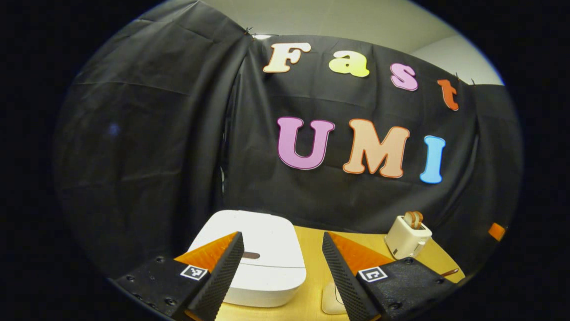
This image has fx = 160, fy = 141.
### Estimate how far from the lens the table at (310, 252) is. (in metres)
0.527

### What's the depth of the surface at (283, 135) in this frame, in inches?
32.9

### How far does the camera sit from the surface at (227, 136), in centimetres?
81.7

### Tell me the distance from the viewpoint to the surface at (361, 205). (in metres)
0.753

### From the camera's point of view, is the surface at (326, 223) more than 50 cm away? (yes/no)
Yes

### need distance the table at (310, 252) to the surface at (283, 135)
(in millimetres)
648

